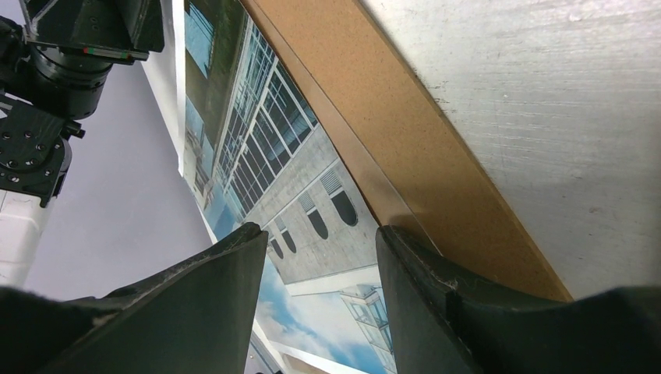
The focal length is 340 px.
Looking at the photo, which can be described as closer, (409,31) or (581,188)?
(581,188)

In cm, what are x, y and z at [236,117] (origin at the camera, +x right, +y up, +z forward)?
(-6.4, 4.9, 23.8)

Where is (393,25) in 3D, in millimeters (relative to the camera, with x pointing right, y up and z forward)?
(20, 50, 105)

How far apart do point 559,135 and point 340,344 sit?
8.85 inches

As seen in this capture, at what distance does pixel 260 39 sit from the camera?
169mm

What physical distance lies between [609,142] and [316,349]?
0.982 feet

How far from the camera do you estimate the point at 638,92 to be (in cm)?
6.5

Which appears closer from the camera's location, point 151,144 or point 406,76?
point 406,76

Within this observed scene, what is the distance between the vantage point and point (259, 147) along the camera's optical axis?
8.90 inches

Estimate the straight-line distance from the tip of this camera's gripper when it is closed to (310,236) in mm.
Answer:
71

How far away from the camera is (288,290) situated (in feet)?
1.001

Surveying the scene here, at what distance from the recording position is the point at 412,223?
132 mm

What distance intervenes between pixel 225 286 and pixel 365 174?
0.074 metres

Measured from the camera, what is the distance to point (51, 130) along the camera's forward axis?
0.293m

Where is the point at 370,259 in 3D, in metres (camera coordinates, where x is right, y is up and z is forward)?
(0.021, -0.036, 0.169)

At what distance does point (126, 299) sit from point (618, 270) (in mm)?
109

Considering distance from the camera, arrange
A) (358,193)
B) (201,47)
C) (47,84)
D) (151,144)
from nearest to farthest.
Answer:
(358,193) < (201,47) < (47,84) < (151,144)

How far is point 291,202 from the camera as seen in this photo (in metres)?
0.219

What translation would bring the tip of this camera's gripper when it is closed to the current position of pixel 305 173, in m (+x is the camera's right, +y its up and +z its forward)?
(-0.010, 0.026, 0.039)

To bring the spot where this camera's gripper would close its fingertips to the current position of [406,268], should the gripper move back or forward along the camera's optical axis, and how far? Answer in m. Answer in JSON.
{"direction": "back", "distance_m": 0.046}

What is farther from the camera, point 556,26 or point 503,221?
point 503,221

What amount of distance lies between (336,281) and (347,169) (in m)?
0.091

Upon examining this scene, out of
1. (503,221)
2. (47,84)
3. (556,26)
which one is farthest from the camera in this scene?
(47,84)

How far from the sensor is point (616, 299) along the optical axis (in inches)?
1.31

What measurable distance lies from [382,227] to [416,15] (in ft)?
0.261

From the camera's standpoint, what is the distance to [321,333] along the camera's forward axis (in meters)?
0.281

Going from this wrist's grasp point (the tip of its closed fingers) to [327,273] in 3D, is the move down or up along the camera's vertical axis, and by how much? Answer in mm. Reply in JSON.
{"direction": "down", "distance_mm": 39}
